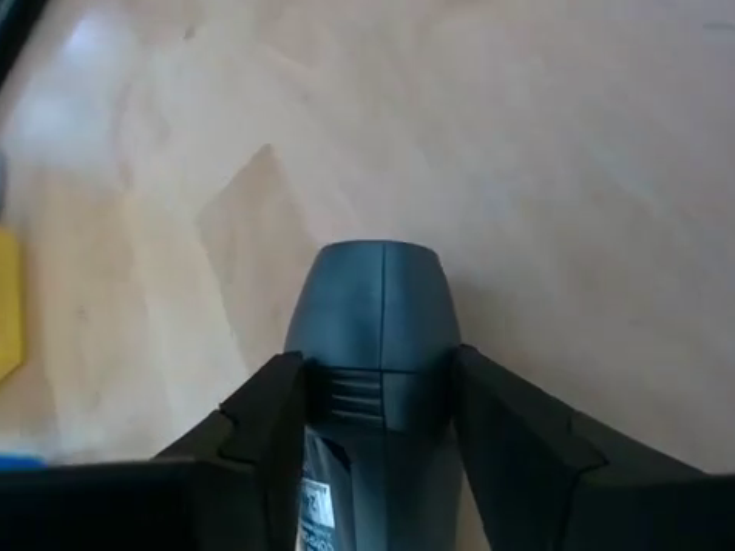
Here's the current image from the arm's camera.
> Determine the displacement, expressed in the gripper frame, that brings the fingertips to the rounded cap at (x=377, y=289).
2 millimeters left, 20 millimeters up and 6 millimeters back
> image from the wrist: is it up or down to get on the small dark grey bottle at (x=377, y=343)
Up
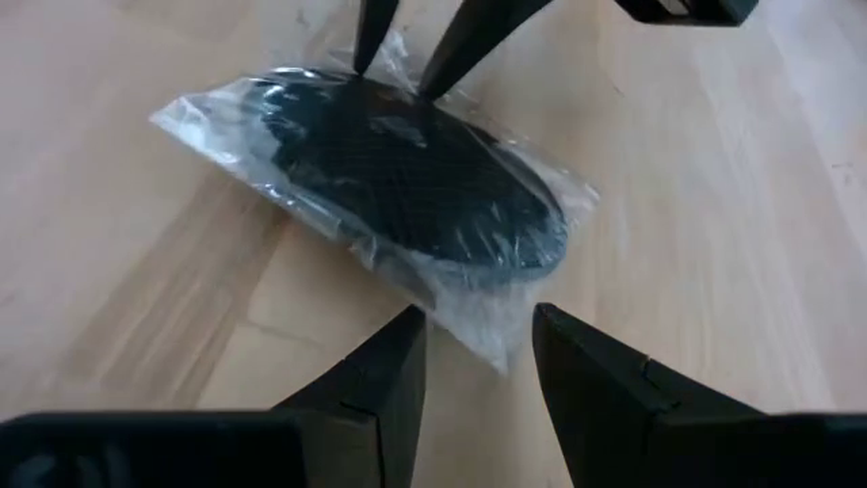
> Determine the displacement, expressed in the gripper frame, that brings the fingertips to the bag at (x=495, y=338).
5 millimeters right, 10 millimeters down and 9 millimeters forward
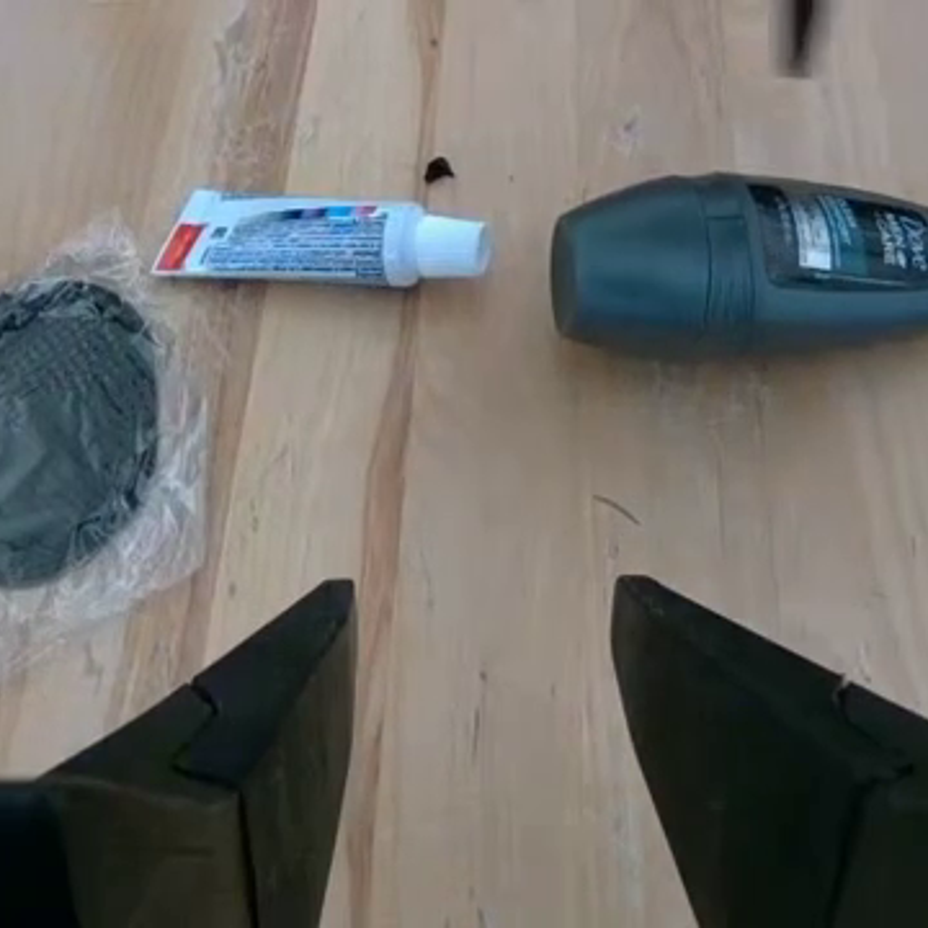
> Determine the displacement, expressed in the gripper frame, that brings the fingertips to the white printed tube.
36 millimeters left, 33 millimeters up and 153 millimeters forward
